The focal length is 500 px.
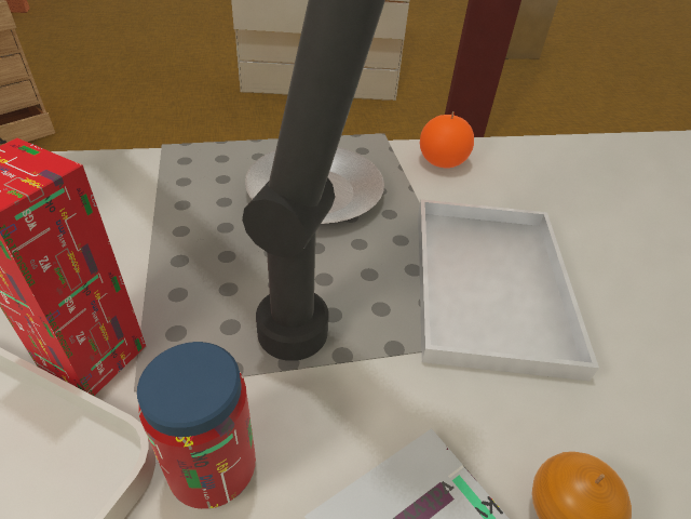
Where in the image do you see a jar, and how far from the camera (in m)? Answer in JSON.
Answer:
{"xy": [199, 423], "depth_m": 0.294}

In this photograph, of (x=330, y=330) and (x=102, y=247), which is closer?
(x=102, y=247)

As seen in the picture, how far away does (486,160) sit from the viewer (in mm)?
762

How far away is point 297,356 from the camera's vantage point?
0.465 metres

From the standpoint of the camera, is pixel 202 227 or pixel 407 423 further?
pixel 202 227

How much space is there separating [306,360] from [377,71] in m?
2.110

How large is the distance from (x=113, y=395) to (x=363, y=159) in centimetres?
43.5

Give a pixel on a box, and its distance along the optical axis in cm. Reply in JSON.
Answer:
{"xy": [62, 270], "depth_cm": 35.4}

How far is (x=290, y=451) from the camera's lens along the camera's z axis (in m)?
0.411

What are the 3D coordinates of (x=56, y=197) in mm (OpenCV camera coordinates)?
(-190, -41, 329)

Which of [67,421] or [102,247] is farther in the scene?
[67,421]

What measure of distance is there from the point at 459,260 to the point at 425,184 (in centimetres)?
16.1

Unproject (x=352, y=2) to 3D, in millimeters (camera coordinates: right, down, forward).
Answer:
(4, -132, 257)

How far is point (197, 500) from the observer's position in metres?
0.357

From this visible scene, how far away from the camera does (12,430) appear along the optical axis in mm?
406

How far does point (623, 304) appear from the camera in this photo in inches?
21.90

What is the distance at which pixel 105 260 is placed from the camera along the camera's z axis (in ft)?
1.272

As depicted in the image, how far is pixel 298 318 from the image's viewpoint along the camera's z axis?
1.480 ft

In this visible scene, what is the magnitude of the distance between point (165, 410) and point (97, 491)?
0.141m
